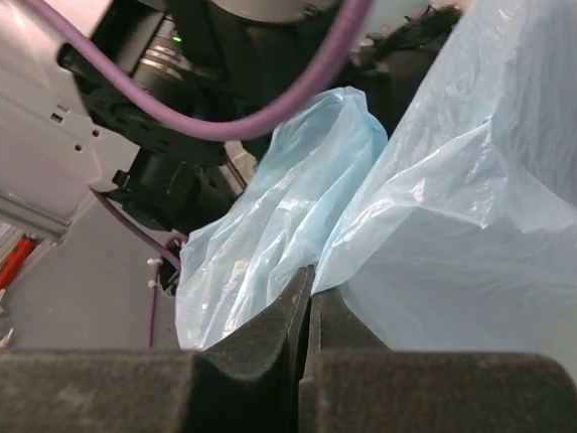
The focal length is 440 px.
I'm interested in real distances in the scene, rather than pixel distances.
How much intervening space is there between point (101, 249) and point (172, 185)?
29.5cm

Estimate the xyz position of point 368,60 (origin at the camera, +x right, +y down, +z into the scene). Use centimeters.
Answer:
(3.9, -7.6, 21.2)

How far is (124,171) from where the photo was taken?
391mm

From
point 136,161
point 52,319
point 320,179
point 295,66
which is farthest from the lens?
point 52,319

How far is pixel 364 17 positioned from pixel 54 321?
635 mm

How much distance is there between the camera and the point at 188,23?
0.18 meters

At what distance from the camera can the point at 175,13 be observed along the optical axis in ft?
0.58

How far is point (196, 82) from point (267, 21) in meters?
0.07

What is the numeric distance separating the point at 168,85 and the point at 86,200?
0.59 m

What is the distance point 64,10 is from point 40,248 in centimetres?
63.8

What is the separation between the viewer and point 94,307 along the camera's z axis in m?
0.60

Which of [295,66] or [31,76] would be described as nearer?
[295,66]

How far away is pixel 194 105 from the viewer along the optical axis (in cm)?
22.4

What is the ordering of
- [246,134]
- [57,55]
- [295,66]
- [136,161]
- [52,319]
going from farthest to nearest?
1. [52,319]
2. [136,161]
3. [57,55]
4. [246,134]
5. [295,66]

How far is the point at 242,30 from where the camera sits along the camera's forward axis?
0.16m

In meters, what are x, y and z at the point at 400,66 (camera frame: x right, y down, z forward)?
(0.055, -0.074, 0.212)

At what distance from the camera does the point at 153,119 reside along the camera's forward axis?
0.23 m

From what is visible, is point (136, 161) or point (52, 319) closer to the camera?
point (136, 161)

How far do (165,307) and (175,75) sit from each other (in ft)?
1.17

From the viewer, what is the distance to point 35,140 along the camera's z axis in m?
0.36

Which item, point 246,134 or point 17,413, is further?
point 246,134

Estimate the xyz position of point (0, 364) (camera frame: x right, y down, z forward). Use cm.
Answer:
(-2.2, 1.1, 3.5)

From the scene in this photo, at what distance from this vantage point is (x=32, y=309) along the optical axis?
690mm
